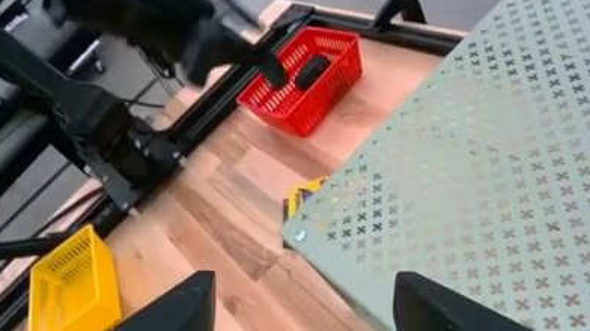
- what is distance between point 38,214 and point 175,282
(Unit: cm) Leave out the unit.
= 251.0
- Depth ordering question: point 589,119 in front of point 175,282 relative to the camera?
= yes
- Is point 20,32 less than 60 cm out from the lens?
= no
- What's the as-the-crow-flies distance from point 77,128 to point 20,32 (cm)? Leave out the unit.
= 77.0
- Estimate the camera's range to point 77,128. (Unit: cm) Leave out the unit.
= 64.1
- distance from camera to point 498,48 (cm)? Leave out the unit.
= 39.4
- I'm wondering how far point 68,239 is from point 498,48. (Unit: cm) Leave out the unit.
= 57.6
